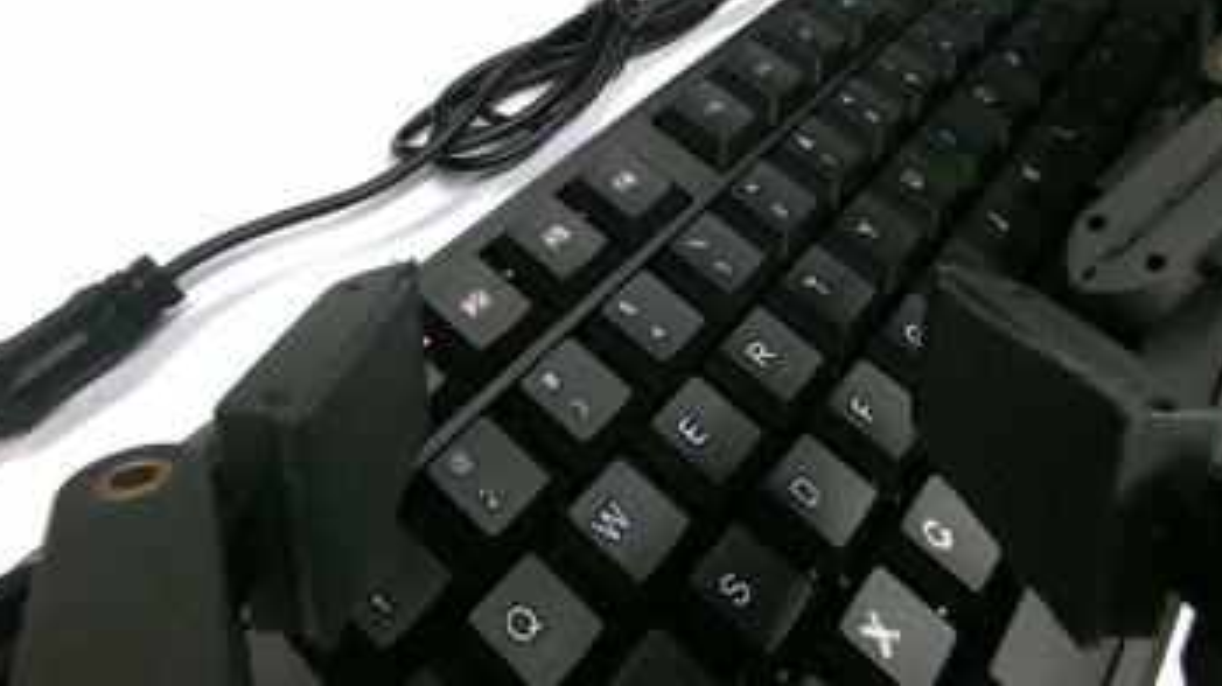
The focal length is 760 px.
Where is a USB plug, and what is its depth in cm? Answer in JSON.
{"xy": [36, 365], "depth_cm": 12.2}
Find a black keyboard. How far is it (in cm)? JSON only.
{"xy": [684, 519], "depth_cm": 11.1}
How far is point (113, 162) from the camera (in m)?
0.159
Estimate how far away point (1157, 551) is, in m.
0.064
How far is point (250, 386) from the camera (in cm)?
6.7
